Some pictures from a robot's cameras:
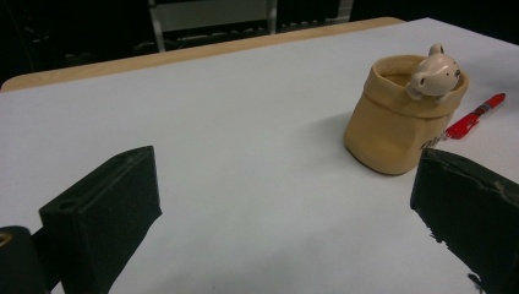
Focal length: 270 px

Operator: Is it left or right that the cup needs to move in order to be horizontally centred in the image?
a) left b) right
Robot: a
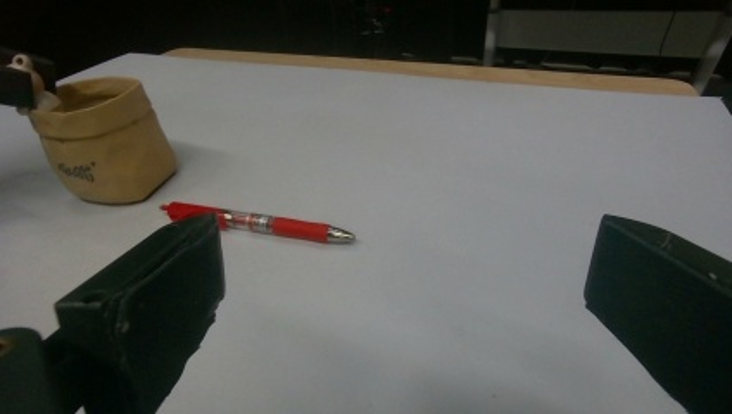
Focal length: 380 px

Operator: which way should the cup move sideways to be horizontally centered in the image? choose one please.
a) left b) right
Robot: b
